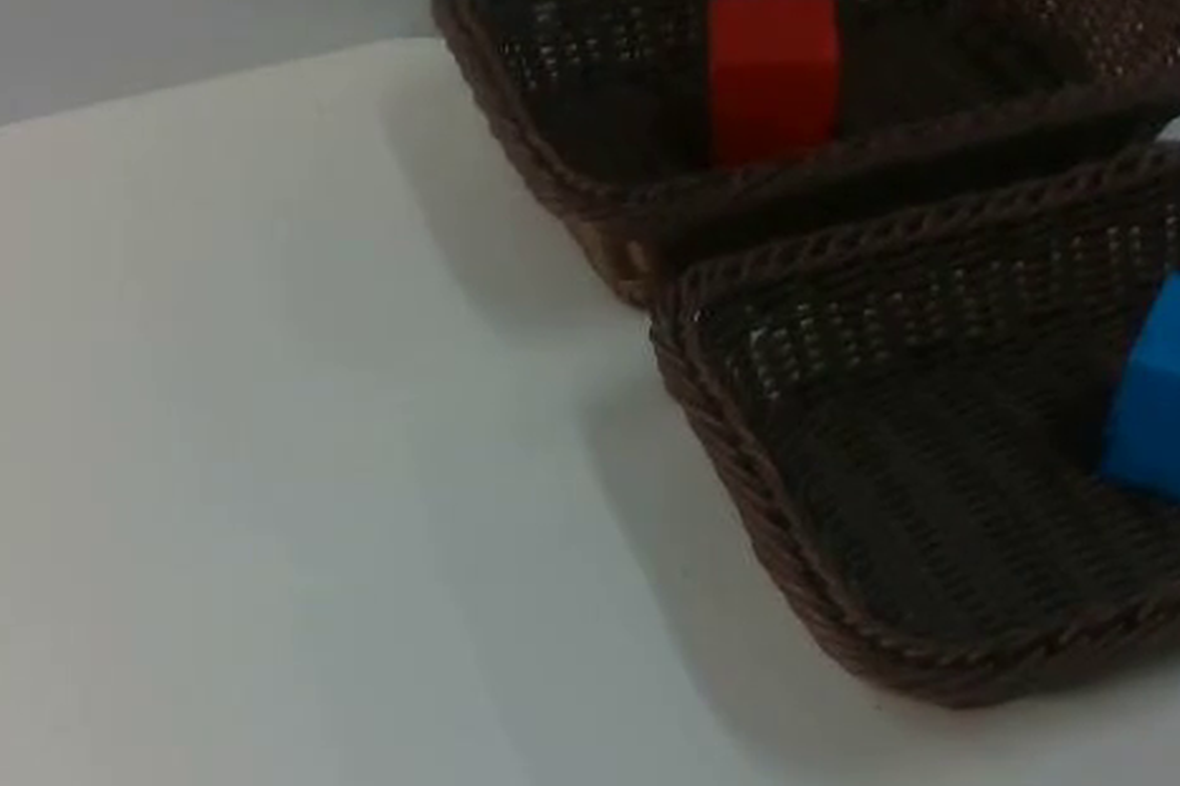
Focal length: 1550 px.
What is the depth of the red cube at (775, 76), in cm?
59.0
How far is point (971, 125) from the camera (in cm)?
56.4
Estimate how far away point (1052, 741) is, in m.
0.473
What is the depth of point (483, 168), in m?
0.671
